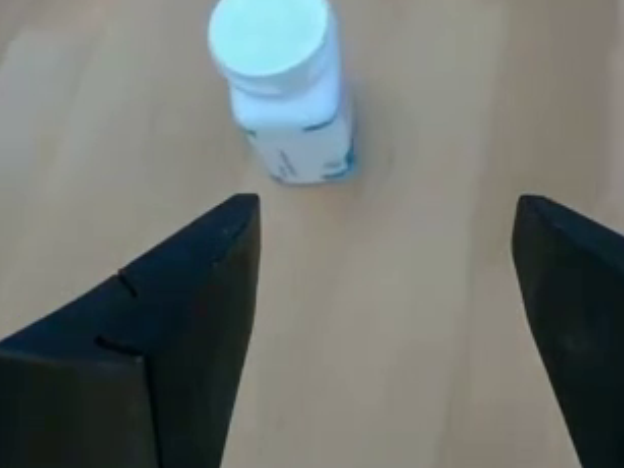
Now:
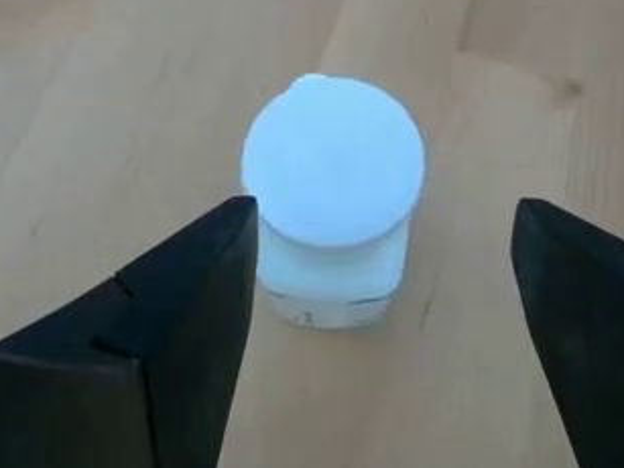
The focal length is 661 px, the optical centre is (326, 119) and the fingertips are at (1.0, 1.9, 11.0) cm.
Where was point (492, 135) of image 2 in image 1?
[434, 36]
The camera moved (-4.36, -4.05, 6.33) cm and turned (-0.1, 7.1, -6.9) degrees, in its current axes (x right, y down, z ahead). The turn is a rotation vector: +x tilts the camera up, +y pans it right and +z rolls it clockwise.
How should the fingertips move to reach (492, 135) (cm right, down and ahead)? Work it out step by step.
Same point in image 1: (434, 36)
Lens distortion: small
With the camera's turn undone = (434, 36) rotated by (0.1, -7.1, 6.9) degrees = (360, 44)
Disparity in x = 360 - 492 = -132 px
Pixels from centre = 360 - 326 = 34 px
Depth = (focal length * move right - pixels from centre * move ahead) / disparity = (661 * (-4.36) - 34 * 6.33) / (-132) = (-2881.96 - 215.22) / (-132) = -3097.18 / (-132) = 23.5 cm
Right of the camera = (x - centre x) * depth / focal length = (492 - 326) * 23.5 / 661 = 5.9 cm
Down from the camera = (y - centre y) * depth / focal length = (135 - 119) * 23.5 / 661 = 0.6 cm
From the fingertips = (right, down, depth) - fingertips = (5.9, 0.6, 23.5) - (1.0, 1.9, 11.0) = (4.9, -1.3, 12.5) cm
Between the fingers? no
